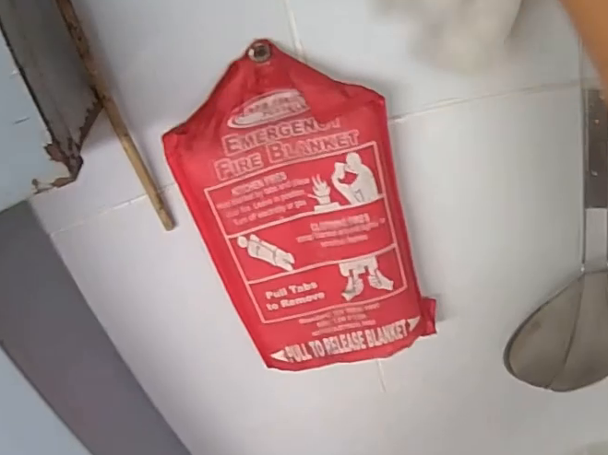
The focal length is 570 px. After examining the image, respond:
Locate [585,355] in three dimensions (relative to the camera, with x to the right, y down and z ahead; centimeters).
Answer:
(29.3, 12.8, 53.3)

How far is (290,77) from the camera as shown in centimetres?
38.2

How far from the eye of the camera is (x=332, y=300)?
46.1 cm

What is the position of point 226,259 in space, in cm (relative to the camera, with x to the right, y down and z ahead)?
(-6.0, 2.4, 44.1)

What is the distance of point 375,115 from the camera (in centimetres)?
39.3

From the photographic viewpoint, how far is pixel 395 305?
18.42 inches

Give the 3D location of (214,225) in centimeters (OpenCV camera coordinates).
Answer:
(-6.7, -0.2, 42.4)

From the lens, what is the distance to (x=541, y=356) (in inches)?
21.12

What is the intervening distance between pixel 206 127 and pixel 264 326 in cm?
17.8

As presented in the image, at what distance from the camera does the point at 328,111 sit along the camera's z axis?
37.8 cm

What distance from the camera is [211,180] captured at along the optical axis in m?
0.40

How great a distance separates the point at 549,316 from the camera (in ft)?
1.66

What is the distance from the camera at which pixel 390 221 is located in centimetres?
43.1
